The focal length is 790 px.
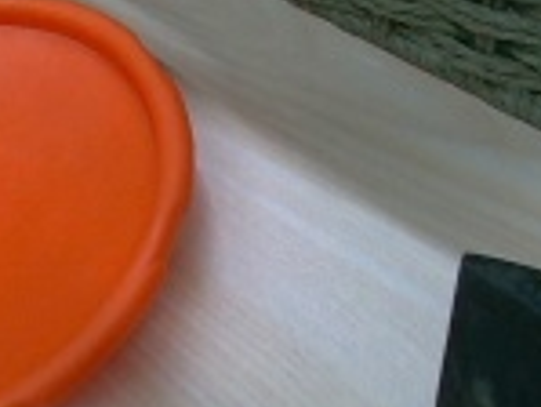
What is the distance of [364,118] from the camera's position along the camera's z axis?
219mm

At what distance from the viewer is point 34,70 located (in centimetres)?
22.4

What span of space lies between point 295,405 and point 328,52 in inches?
4.09

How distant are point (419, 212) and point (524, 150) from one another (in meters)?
0.030

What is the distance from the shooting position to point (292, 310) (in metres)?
0.190

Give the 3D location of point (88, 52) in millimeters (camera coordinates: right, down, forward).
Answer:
(-51, -43, 221)

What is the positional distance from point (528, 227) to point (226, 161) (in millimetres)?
73

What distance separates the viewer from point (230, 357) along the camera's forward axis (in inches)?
7.25

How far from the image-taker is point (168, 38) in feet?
0.801

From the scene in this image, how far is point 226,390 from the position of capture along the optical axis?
0.180 meters

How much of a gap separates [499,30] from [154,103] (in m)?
0.081

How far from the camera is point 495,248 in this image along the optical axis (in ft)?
0.640

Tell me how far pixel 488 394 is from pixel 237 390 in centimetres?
9.1

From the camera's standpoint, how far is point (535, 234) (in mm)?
196

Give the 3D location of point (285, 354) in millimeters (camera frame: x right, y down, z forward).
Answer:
(3, 34, 184)

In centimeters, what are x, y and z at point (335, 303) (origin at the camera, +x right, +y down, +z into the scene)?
(1.4, 2.3, 19.0)

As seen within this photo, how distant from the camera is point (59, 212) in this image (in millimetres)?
201

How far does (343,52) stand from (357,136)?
30 mm
